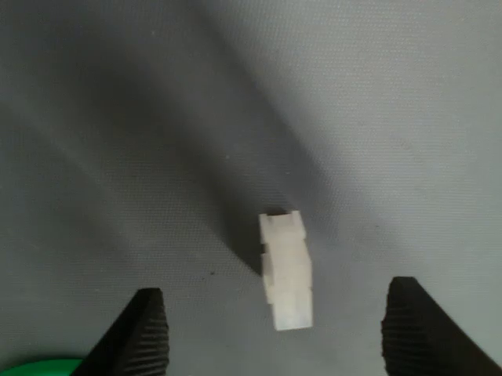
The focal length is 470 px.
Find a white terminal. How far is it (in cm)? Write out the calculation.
Position in the image: (286, 262)
Opposite edges: (281, 214), (292, 328)
Size in the image = sqrt((292 - 281)^2 + (328 - 214)^2) = 115 px
Real size ≈ 3.1 cm
Distance from the camera = focal length * real size / size in the image = 470 * 3.1 / 115 = 12.7 cm
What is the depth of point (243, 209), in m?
0.14
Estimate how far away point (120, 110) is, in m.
0.12
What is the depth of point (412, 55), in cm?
12.0
